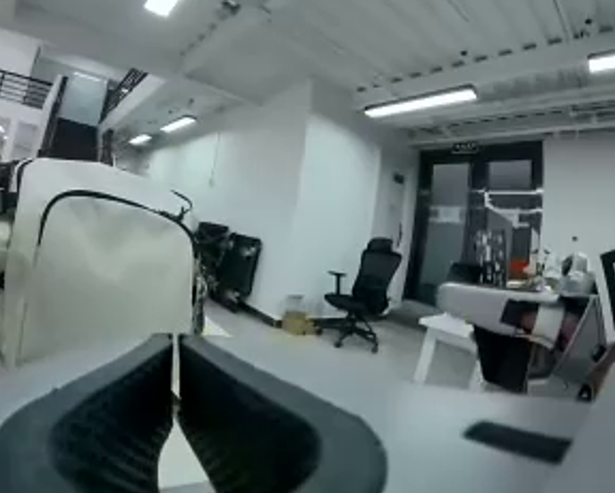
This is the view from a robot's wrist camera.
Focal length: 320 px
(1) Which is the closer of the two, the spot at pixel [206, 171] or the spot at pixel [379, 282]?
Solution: spot at pixel [379, 282]
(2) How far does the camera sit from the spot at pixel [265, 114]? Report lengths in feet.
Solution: 12.8
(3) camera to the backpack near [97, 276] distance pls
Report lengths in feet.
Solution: 1.1
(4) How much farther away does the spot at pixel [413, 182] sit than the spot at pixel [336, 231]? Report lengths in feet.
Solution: 4.3
